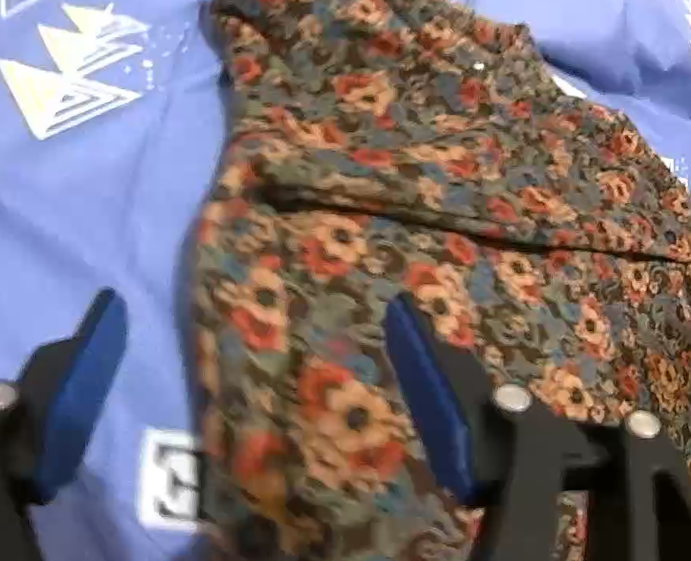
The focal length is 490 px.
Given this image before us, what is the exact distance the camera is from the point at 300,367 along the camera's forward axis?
178mm

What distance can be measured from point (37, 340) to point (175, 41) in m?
0.22

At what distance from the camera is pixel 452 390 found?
8.7 centimetres

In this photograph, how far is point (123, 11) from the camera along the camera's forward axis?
10.73 inches

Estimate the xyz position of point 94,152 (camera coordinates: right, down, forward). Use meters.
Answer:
(-0.121, -0.060, 0.207)

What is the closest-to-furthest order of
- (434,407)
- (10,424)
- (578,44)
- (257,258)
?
(10,424)
(434,407)
(257,258)
(578,44)

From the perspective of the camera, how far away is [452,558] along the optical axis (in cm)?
16.0

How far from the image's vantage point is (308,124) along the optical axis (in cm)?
24.8

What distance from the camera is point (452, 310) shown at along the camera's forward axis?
229 millimetres

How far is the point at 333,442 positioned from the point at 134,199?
0.14 metres

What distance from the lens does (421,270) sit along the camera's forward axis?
0.758 ft

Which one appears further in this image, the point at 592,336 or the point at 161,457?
the point at 592,336

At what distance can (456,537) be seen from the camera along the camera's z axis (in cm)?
16.4

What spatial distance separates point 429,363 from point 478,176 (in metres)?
0.20

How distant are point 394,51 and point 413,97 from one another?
38 mm

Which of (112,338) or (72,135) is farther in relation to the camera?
(72,135)

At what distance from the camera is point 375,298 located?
0.21m

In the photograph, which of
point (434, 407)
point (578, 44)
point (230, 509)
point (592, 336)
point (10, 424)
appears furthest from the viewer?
point (578, 44)

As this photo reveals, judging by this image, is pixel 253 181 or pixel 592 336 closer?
pixel 253 181

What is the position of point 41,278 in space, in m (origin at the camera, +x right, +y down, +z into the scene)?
(-0.118, 0.003, 0.166)

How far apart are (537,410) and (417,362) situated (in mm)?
28

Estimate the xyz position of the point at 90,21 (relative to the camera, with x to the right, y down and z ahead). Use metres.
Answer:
(-0.165, -0.168, 0.256)

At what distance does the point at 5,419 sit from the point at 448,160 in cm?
24.3
